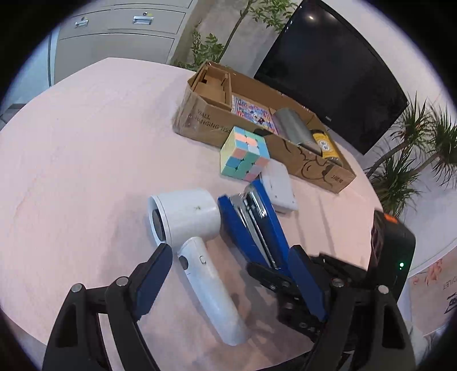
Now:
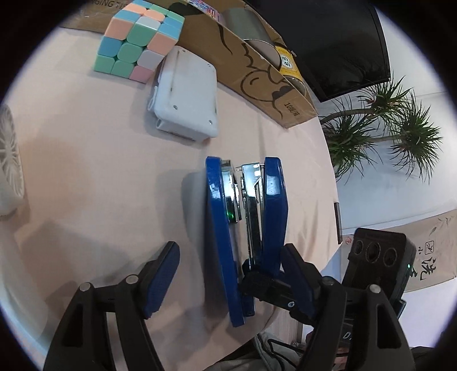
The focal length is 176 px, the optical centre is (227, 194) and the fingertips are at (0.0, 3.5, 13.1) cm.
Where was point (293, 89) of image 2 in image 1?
[334, 165]
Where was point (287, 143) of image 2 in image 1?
[340, 204]
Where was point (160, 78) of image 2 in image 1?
[262, 179]
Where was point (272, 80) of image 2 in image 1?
[320, 164]
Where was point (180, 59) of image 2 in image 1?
[268, 165]
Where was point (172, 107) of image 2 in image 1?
[274, 197]
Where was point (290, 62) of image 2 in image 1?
[327, 144]
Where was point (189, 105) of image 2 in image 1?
[281, 193]
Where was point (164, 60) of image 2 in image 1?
[262, 169]
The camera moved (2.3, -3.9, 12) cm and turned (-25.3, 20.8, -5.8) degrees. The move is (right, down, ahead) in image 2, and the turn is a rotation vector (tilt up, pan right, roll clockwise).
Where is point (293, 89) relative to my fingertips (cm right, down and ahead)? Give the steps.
Same point in image 1: (334, 165)
Lens distortion: too large to triangulate
Depth by eye ≈ 20.3 cm
Right of the camera ≈ 9.2 cm
Down from the camera ≈ -14.8 cm
From the fingertips = (right, down, depth) − fingertips = (9.2, -14.8, 20.3) − (0.0, 3.5, 13.1) = (9.2, -18.3, 7.2) cm
Between the fingers? no
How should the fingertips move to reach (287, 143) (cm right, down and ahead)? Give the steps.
Same point in image 1: (340, 204)
Lens distortion: too large to triangulate
Depth by eye ≈ 32.2 cm
Right of the camera ≈ 11.7 cm
Down from the camera ≈ -10.0 cm
From the fingertips = (right, down, depth) − fingertips = (11.7, -10.0, 32.2) − (0.0, 3.5, 13.1) = (11.7, -13.5, 19.1) cm
Between the fingers? no
